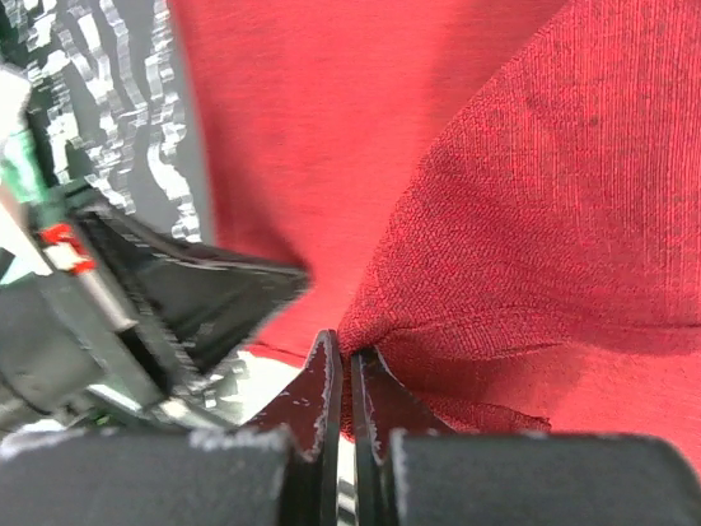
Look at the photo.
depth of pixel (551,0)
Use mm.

175 mm

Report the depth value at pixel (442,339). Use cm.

13.9 cm

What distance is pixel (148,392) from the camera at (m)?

0.210 m

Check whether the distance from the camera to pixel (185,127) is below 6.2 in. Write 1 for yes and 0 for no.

0

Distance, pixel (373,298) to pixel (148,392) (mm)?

127 mm

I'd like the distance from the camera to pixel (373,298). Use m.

0.136 m

